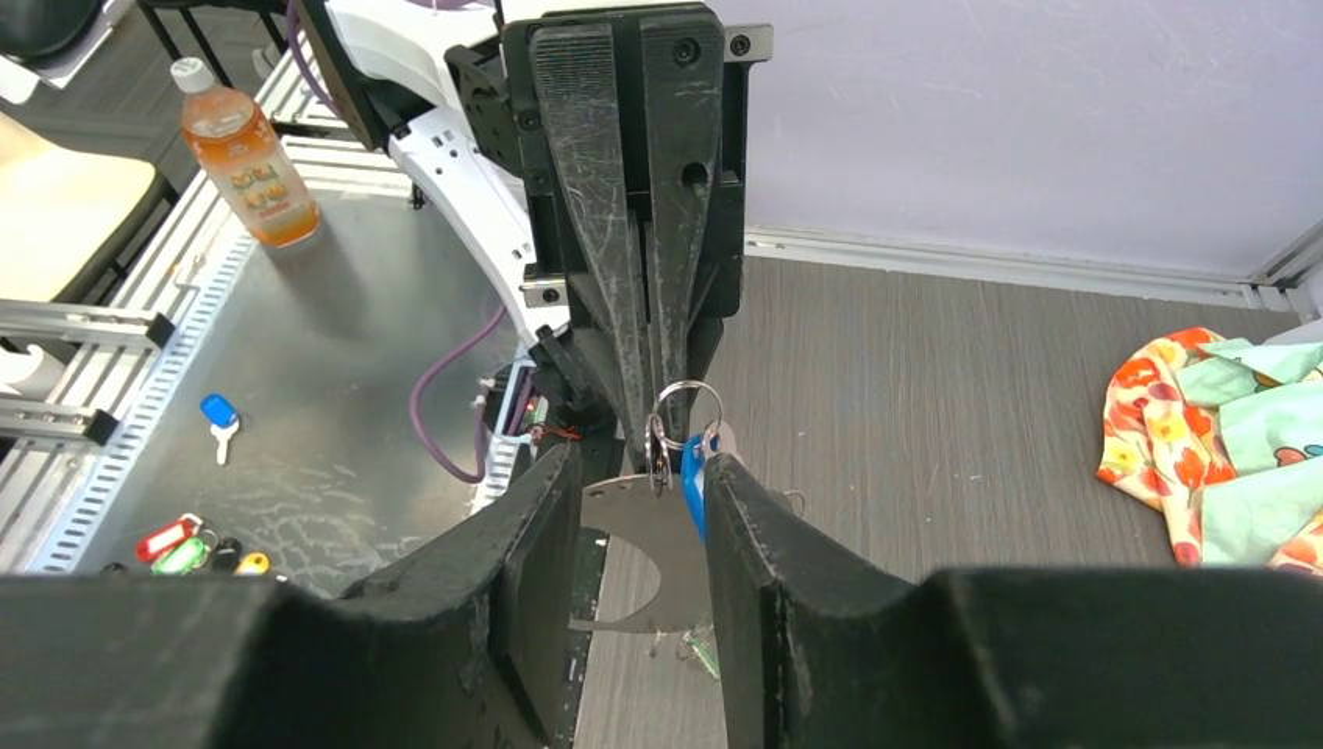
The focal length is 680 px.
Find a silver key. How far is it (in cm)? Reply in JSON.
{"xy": [222, 433], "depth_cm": 65.5}
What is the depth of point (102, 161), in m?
1.382
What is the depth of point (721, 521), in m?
0.109
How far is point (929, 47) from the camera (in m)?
0.623
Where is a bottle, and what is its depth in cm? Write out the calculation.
Location: (231, 139)
Opposite edges: (204, 171), (272, 130)
Size in the image = √((272 − 204)² + (171 − 130)²) = 79 px
True size ≈ 8.0 cm
Distance = focal length × true size ÷ size in the image = 680 × 8.0 ÷ 79 = 68.9 cm
